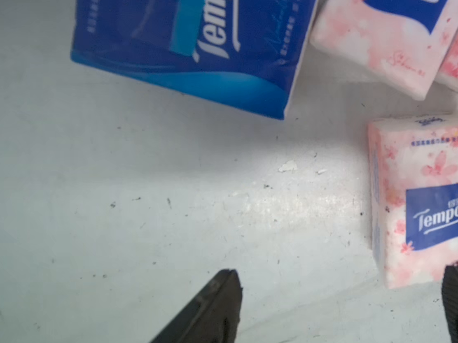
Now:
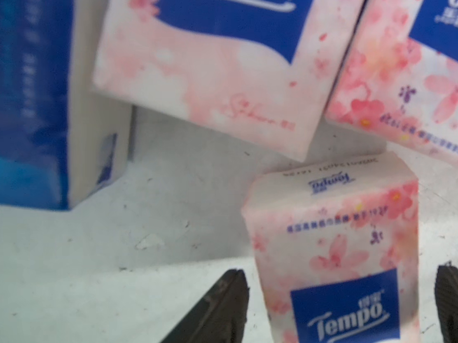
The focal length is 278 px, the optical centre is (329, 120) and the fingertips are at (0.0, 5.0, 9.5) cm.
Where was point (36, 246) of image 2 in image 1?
[213, 162]
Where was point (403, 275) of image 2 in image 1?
out of view
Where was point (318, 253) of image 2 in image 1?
[427, 163]
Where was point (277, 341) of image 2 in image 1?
[391, 229]
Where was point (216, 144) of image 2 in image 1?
[344, 97]
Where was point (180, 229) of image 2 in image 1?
[310, 158]
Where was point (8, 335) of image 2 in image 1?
[179, 232]
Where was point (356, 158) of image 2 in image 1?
[438, 112]
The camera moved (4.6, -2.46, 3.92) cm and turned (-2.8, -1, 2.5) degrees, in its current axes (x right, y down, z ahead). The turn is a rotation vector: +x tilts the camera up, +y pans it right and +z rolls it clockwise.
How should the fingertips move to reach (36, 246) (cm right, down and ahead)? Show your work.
Match in image 1: (213, 162)
Lens distortion: small
Corrected for the turn = (213, 162) rotated by (2.8, 1, -2.5) degrees = (221, 153)
Disparity in x = 221 − 36 = 185 px
Pixels from centre = 221 − 329 = -108 px
Depth = (focal length × move right − pixels from centre × move ahead) / disparity = (278 × 4.6 − (-108) × 3.92) / 185 = (1278.8 − (-423.36)) / 185 = 1702.16 / 185 = 9.2 cm
Right of the camera ≈ -9.7 cm
Down from the camera ≈ 3.9 cm
From the fingertips = (right, down, depth) − fingertips = (-9.7, 3.9, 9.2) − (0.0, 5.0, 9.5) = (-9.7, -1.1, -0.3) cm
Between the fingers? no
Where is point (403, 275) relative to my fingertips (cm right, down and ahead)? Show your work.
Match in image 1: out of view, so can't triangulate
Depth ≈ 7.6 cm
Right of the camera ≈ 2.0 cm
Down from the camera ≈ 4.0 cm
From the fingertips = (right, down, depth) − fingertips = (2.0, 4.0, 7.6) − (0.0, 5.0, 9.5) = (2.0, -1.0, -1.9) cm
Between the fingers? no
